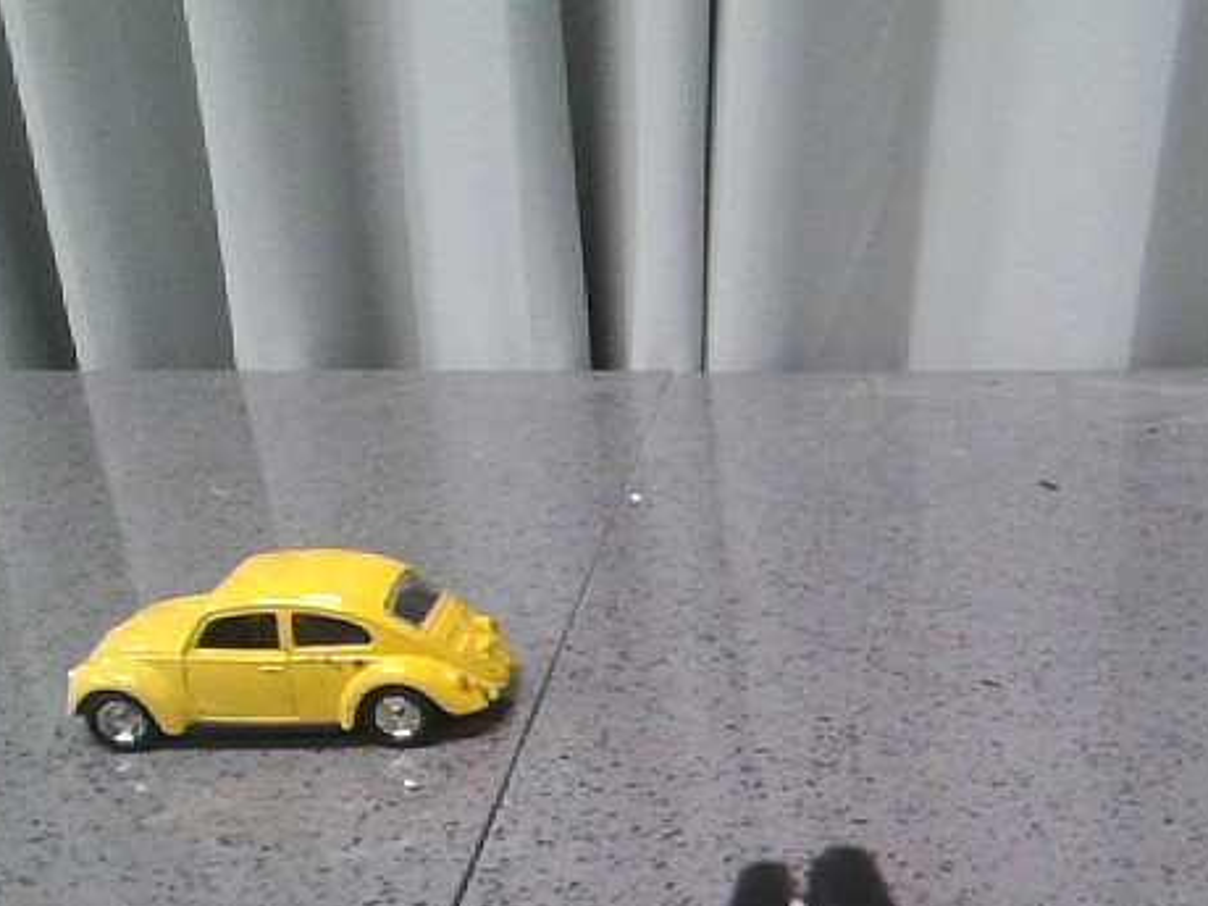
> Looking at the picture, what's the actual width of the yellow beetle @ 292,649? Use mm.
48 millimeters.
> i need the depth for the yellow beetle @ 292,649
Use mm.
319 millimeters.
